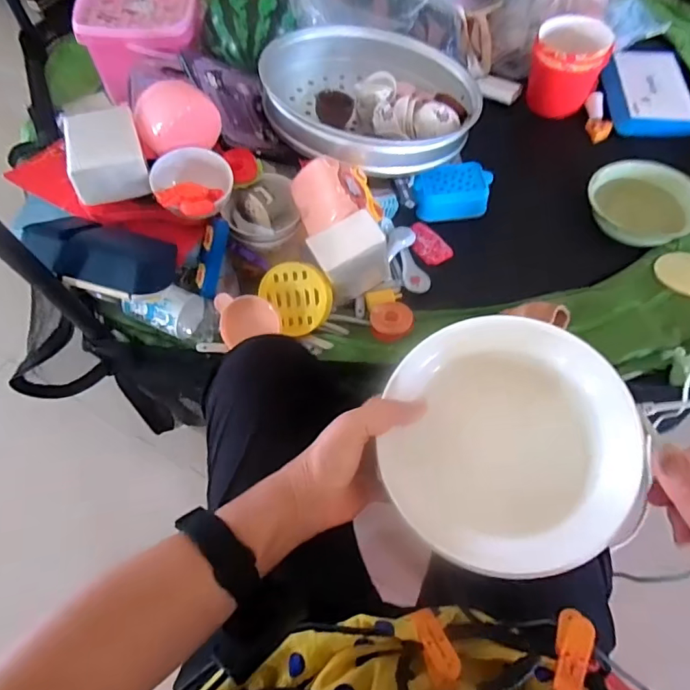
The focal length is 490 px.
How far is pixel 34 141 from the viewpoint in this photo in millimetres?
911

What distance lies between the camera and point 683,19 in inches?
41.82

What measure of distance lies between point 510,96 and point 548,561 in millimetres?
917

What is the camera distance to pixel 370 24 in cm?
88.1

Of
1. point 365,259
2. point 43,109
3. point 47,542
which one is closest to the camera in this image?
point 365,259

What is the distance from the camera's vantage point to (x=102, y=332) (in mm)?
638

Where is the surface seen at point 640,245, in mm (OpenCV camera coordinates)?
(466, -158, 775)

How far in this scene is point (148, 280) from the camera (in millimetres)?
585

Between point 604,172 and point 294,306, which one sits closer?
point 294,306

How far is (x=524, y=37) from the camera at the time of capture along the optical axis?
1035 millimetres

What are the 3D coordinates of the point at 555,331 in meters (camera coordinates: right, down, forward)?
(0.158, -0.011, 0.372)

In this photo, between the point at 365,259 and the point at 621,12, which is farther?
the point at 621,12

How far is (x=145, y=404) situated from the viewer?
0.783 metres

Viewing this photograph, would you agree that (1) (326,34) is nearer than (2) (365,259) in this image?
No

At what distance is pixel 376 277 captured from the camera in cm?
76.2

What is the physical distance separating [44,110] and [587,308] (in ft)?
3.430

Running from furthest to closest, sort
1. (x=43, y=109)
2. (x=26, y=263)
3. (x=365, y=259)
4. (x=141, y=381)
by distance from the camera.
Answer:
(x=43, y=109) → (x=141, y=381) → (x=365, y=259) → (x=26, y=263)

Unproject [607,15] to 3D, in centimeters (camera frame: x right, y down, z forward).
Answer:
(52.3, -65.7, 96.9)

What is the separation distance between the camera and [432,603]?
53.0 centimetres

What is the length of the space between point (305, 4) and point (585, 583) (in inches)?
37.94

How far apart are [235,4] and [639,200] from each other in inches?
29.96

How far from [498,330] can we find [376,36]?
692 mm

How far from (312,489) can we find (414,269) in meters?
0.487
